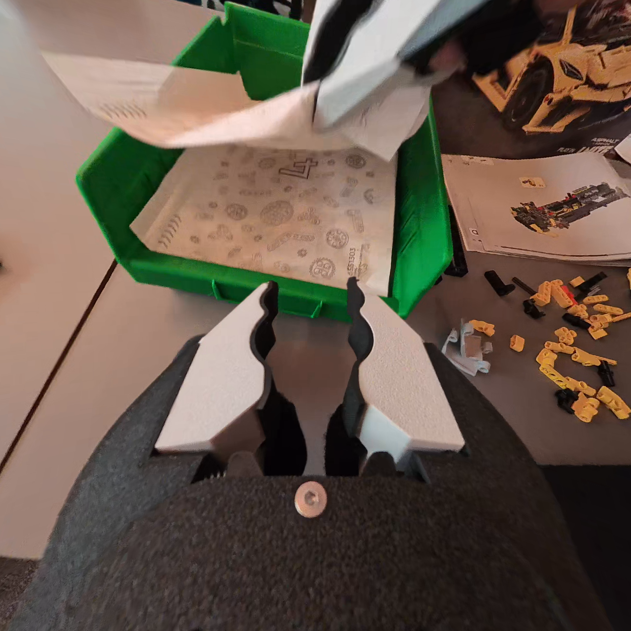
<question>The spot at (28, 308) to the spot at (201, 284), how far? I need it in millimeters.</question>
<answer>140 mm</answer>
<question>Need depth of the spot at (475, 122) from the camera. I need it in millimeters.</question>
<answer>352 mm</answer>
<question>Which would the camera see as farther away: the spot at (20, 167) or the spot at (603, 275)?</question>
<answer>the spot at (603, 275)</answer>
